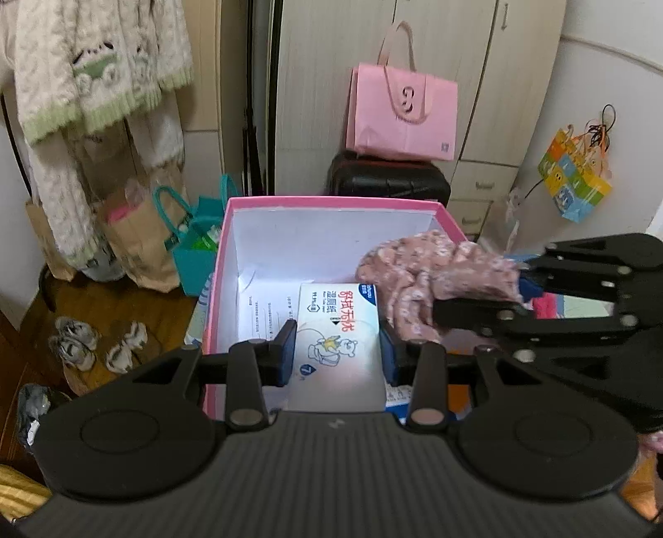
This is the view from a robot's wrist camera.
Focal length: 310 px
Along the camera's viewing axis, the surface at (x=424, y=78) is 758 millimetres out.
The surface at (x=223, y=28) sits 723 millimetres from the camera.
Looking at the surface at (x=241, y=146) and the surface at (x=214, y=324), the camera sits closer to the surface at (x=214, y=324).
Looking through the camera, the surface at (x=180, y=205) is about 879 millimetres away.
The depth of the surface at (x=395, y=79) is 753 millimetres.
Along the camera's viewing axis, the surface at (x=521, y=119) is 953 millimetres out.
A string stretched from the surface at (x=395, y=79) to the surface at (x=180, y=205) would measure 745 millimetres.
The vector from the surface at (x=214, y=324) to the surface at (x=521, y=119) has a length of 1251 millimetres.
